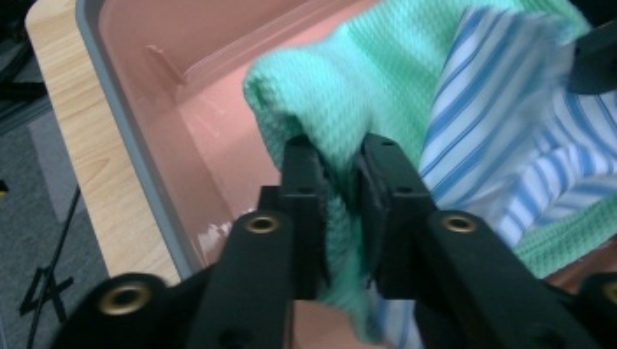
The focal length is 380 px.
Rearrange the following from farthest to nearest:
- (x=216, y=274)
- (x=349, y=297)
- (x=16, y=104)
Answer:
(x=16, y=104) → (x=349, y=297) → (x=216, y=274)

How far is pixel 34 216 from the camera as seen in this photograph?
985mm

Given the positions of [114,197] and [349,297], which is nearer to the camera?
[349,297]

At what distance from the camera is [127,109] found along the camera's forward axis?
0.159 meters

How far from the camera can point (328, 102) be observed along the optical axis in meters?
0.101

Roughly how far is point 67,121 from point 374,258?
0.861ft

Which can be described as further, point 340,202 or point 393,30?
point 393,30

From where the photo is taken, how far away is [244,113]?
0.247 metres

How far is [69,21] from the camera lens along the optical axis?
0.996 feet

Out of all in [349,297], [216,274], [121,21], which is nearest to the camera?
[216,274]

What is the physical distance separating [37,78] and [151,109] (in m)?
1.263

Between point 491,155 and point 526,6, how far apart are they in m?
0.047

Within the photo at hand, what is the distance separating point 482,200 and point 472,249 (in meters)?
0.044

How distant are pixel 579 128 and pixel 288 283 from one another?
104 mm

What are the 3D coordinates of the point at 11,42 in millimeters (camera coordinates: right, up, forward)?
(-975, 432, 1245)

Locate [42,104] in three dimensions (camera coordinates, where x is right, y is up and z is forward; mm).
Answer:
(-780, 206, 1116)

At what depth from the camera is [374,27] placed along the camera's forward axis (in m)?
0.124

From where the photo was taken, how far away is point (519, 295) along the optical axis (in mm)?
55

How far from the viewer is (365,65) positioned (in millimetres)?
124

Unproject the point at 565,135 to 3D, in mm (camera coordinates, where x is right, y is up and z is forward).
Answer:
(77, 12, 113)

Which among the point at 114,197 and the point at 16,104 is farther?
the point at 16,104

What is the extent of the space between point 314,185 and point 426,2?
0.245ft

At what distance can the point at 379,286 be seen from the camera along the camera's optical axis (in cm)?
8.6
